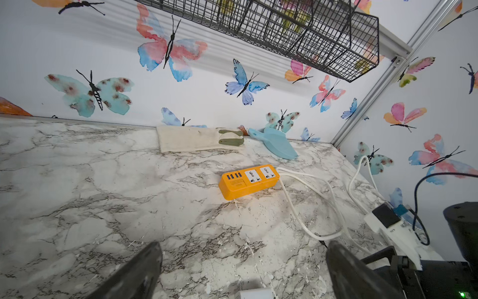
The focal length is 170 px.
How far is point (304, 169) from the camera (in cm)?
56.9
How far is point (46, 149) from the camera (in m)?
0.310
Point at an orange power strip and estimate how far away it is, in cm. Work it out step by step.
Location: (239, 183)
Edges: (245, 169), (252, 192)
Span in pixels = √((252 - 245)² + (192 - 169)²) = 24 px
Physical span ≈ 5.5 cm
Distance from the camera = focal length · physical span / span in pixels = 170 · 5.5 / 24 = 39.0 cm
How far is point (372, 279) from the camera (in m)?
0.062
